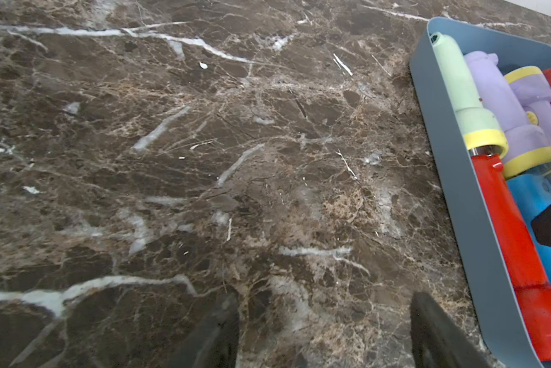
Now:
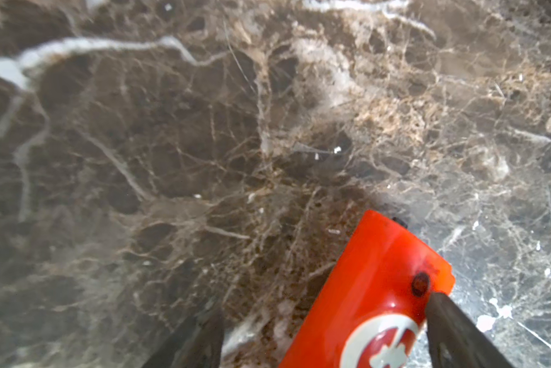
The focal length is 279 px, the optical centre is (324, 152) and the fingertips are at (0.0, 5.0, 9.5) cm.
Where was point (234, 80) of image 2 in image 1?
[223, 306]
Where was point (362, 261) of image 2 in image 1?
out of view
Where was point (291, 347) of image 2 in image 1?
out of view
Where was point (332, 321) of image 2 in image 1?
out of view
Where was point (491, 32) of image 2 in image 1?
[408, 270]
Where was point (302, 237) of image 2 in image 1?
out of view
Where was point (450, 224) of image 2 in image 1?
out of view
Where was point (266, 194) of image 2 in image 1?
out of view
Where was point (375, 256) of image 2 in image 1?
out of view
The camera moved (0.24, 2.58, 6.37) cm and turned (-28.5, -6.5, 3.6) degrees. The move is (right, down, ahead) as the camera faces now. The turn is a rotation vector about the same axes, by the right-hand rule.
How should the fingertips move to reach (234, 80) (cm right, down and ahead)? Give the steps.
Same point in image 1: (223, 306)
Lens distortion: small, but non-square pixels can throw off triangulation
Depth by eye ≈ 11.2 cm
Right of the camera ≈ -3.6 cm
Down from the camera ≈ -2.7 cm
Offset = (right, down, depth) - fingertips = (-3.6, -2.7, 11.2) - (0.0, 5.0, 9.5) = (-3.6, -7.7, 1.7) cm
Between the fingers? no
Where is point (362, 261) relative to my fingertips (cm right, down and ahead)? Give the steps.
Same point in image 1: out of view, so can't triangulate
Depth by eye ≈ 9.3 cm
Right of the camera ≈ 1.3 cm
Down from the camera ≈ 3.4 cm
Offset = (right, down, depth) - fingertips = (1.3, 3.4, 9.3) - (0.0, 5.0, 9.5) = (1.3, -1.6, -0.2) cm
Between the fingers? maybe
